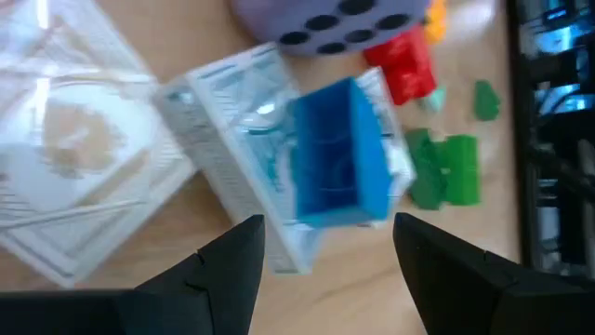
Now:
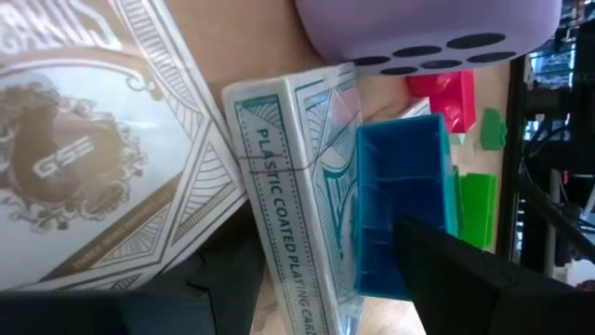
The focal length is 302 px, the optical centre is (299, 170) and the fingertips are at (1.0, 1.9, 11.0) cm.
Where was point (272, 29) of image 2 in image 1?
[212, 27]
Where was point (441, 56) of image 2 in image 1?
[351, 26]
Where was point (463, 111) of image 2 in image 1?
[421, 76]
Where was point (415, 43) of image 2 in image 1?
[311, 15]
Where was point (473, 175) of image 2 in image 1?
[451, 138]
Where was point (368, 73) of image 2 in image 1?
[307, 53]
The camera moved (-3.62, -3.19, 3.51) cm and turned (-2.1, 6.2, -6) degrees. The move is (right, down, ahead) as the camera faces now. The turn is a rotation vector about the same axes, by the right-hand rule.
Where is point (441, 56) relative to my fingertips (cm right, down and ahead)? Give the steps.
Same point in image 1: (351, 26)
Lens distortion: small
With the camera's turn undone = (351, 26) rotated by (2.1, -6.2, 6) degrees = (334, 19)
Shift in x = 334 - 441 = -107 px
Pixels from centre = 334 - 299 = 35 px
Depth = (focal length · move right - pixels from centre · move ahead) / shift = (302 · (-3.62) - 35 · 3.51) / (-107) = (-1093.24 - 122.85) / (-107) = -1216.09 / (-107) = 11.4 cm
Right of the camera = (x - centre x) · depth / focal length = (441 - 299) · 11.4 / 302 = 5.4 cm
Down from the camera = (y - centre y) · depth / focal length = (56 - 170) · 11.4 / 302 = -4.3 cm
From the fingertips = (right, down, depth) - fingertips = (5.4, -4.3, 11.4) - (1.0, 1.9, 11.0) = (4.4, -6.2, 0.4) cm
Would closing now pinch that exact spot? no
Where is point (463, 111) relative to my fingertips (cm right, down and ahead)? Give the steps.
Same point in image 1: (421, 76)
Lens distortion: small
With the camera's turn undone = (421, 76) rotated by (2.1, -6.2, 6) degrees = (395, 79)
Shift in x = 395 - 463 = -68 px
Pixels from centre = 395 - 299 = 96 px
Depth = (focal length · move right - pixels from centre · move ahead) / shift = (302 · (-3.62) - 96 · 3.51) / (-68) = (-1093.24 - 336.96) / (-68) = -1430.2 / (-68) = 21.0 cm
Right of the camera = (x - centre x) · depth / focal length = (463 - 299) · 21.0 / 302 = 11.4 cm
Down from the camera = (y - centre y) · depth / focal length = (111 - 170) · 21.0 / 302 = -4.1 cm
From the fingertips = (right, down, depth) - fingertips = (11.4, -4.1, 21.0) - (1.0, 1.9, 11.0) = (10.4, -6.0, 10.0) cm
Would closing now pinch that exact spot? no
